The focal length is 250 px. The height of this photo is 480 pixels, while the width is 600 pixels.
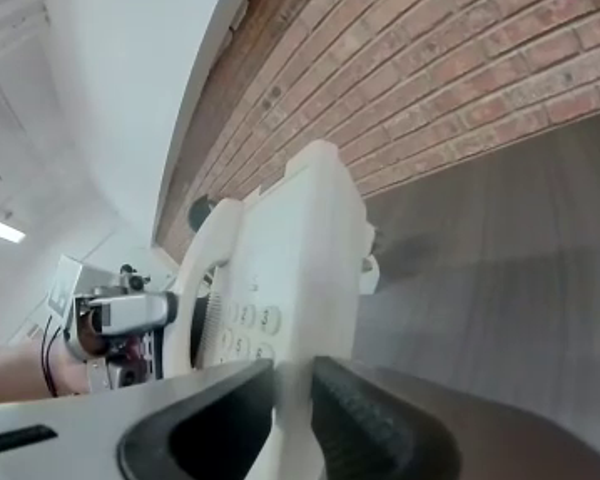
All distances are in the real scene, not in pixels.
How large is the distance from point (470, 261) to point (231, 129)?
0.97m

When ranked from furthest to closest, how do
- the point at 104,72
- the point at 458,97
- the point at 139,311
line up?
the point at 104,72
the point at 458,97
the point at 139,311

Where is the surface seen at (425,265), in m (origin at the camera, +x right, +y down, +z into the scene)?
(0.210, 0.043, 0.398)

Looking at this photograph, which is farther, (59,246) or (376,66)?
(59,246)

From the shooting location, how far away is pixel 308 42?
552 millimetres

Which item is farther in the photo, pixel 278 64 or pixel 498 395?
pixel 278 64

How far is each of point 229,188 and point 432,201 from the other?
1062mm

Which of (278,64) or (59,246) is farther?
(59,246)

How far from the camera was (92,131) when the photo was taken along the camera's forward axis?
1.65m

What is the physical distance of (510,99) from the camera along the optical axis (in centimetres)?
39.1

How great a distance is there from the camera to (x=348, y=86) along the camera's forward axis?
1.933ft

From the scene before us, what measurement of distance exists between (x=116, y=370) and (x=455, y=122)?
0.73 meters

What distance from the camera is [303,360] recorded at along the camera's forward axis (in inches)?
4.24

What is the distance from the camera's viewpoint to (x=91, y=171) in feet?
9.47

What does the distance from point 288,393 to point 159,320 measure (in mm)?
111

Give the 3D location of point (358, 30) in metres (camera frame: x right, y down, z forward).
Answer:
(0.136, -0.478, 0.470)

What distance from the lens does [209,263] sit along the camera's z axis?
0.569 feet

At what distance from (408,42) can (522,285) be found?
51.6 cm

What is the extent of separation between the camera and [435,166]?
609 mm

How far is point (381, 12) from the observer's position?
414 mm

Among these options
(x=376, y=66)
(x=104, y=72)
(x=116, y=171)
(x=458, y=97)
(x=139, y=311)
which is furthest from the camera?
(x=116, y=171)

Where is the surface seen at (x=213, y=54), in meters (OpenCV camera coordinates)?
(-0.270, -0.579, 0.654)

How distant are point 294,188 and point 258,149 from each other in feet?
2.98
